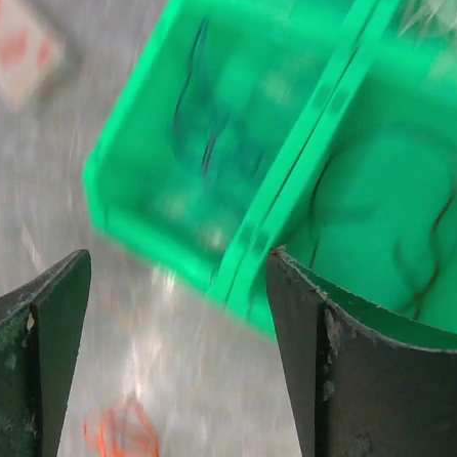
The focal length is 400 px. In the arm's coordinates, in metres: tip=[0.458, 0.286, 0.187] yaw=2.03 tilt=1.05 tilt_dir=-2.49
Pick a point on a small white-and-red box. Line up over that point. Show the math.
Small white-and-red box: pixel (10, 42)
Going straight down, the gripper lands at: (225, 263)
Gap right in the image ≈ -0.198 m
Gap up in the image ≈ 0.199 m
Image right, in the arm's axes = (cos(yaw), sin(yaw)) = (cos(2.03), sin(2.03)) = (-0.443, 0.896)
Image up, in the arm's axes = (-sin(yaw), cos(yaw)) = (-0.896, -0.443)
Move = gap right × image right + gap up × image up = -0.198 × (-0.443, 0.896) + 0.199 × (-0.896, -0.443) = (-0.091, -0.266) m
New position = tip + move = (0.458, 0.286) + (-0.091, -0.266) = (0.367, 0.020) m
Length of the move = √((-0.091)² + (-0.266)²) = 0.281 m
Lined up to begin with (within 0.02 m)? 0.281 ≥ 0.02, so no
